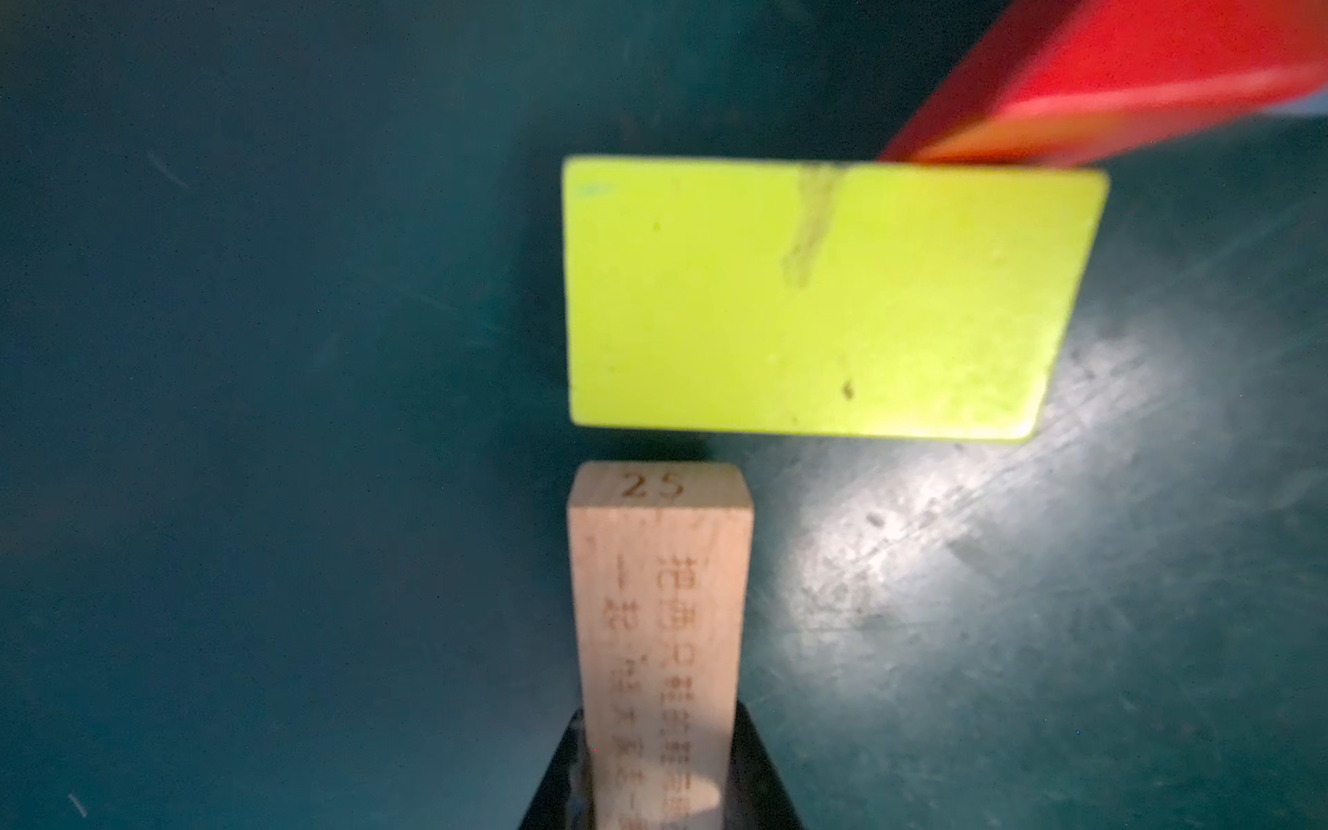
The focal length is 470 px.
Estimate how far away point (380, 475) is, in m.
0.08
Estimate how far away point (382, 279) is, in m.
0.07
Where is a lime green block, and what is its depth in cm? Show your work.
Position in the image: (786, 298)
Endpoints: (566, 289), (1072, 305)
Apparent span = √((1072 − 566)² + (305 − 289)²) = 506 px
Physical span ≈ 5.9 cm
Depth = focal length × physical span ÷ apparent span = 470 × 5.9 ÷ 506 = 5.5 cm
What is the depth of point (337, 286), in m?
0.07
